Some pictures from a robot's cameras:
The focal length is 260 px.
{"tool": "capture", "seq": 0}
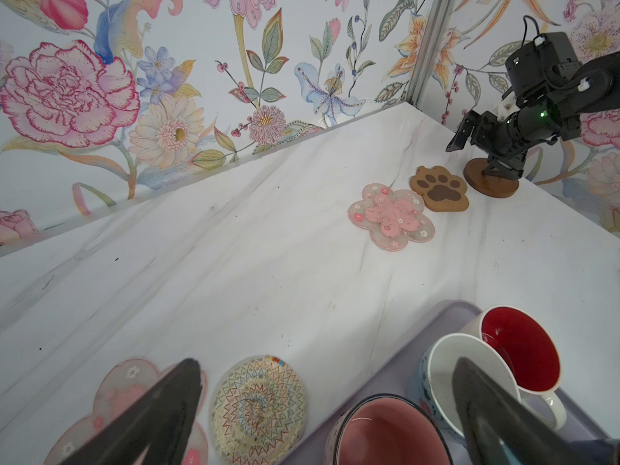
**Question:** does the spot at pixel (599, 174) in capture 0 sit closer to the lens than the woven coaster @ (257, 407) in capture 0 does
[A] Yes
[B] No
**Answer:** [B] No

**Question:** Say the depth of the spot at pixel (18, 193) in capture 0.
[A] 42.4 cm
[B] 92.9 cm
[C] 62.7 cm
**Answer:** [A] 42.4 cm

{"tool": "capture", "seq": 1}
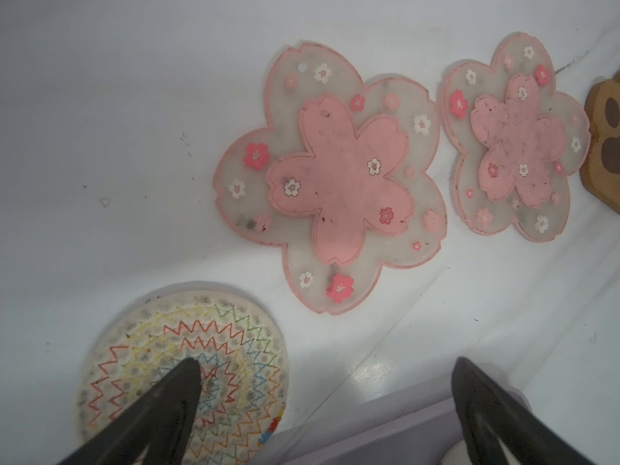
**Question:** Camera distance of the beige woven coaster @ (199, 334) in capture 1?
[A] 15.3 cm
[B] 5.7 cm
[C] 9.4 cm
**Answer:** [A] 15.3 cm

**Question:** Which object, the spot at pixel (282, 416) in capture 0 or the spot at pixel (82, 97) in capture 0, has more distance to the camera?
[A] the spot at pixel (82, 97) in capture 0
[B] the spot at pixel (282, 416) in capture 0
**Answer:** [A] the spot at pixel (82, 97) in capture 0

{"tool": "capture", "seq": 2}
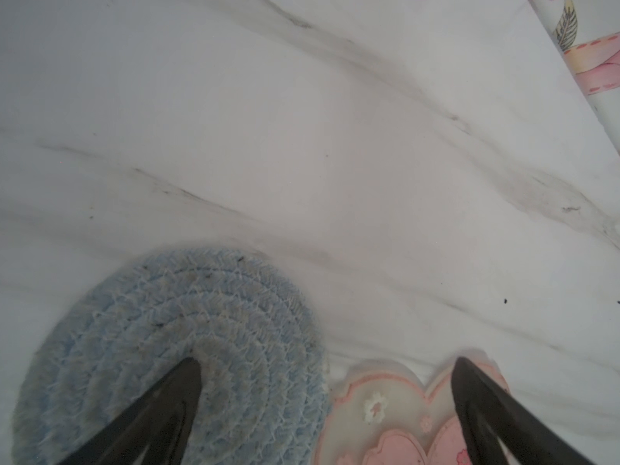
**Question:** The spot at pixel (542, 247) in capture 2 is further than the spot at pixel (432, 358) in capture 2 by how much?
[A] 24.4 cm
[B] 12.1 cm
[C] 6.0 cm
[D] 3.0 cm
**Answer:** [D] 3.0 cm

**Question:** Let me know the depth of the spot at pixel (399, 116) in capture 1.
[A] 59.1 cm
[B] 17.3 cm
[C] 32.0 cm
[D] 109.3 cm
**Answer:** [B] 17.3 cm

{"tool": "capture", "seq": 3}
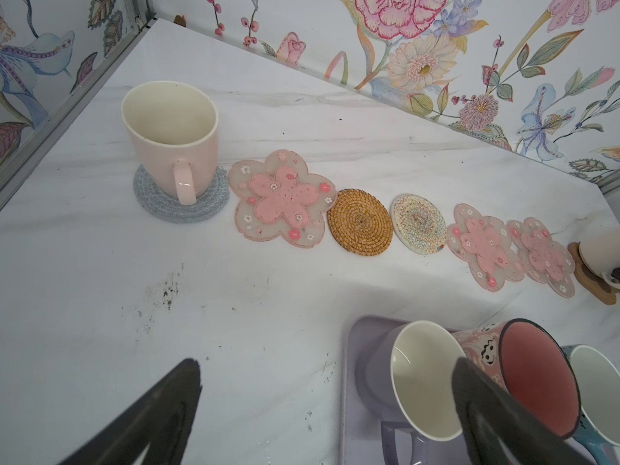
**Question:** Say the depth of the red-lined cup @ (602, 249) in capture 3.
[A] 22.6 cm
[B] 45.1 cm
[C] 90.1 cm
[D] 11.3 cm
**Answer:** [B] 45.1 cm

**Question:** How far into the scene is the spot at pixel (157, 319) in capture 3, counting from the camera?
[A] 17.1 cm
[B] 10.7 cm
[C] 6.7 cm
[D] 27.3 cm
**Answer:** [D] 27.3 cm

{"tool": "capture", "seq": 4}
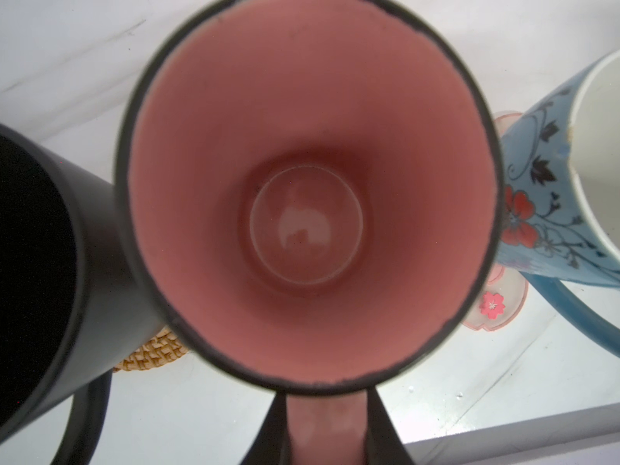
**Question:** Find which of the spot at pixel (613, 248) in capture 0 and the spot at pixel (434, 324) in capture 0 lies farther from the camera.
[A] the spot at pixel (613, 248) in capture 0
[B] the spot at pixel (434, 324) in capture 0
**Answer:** [A] the spot at pixel (613, 248) in capture 0

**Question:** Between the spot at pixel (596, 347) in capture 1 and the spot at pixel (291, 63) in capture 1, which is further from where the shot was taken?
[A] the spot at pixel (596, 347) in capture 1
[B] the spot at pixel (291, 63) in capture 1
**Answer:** [A] the spot at pixel (596, 347) in capture 1

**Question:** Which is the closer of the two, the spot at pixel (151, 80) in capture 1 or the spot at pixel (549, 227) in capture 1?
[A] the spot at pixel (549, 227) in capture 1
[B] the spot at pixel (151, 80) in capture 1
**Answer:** [B] the spot at pixel (151, 80) in capture 1

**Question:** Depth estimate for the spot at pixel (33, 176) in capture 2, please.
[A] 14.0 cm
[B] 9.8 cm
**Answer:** [B] 9.8 cm

